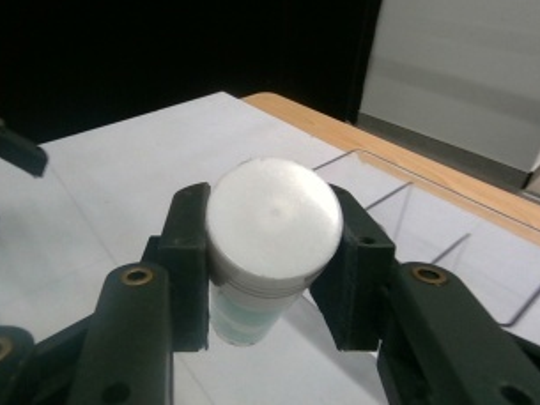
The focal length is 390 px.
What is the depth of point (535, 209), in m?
0.39
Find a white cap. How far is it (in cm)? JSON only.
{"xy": [273, 206], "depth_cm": 8.4}
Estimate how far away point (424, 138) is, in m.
1.58
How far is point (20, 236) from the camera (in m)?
0.35
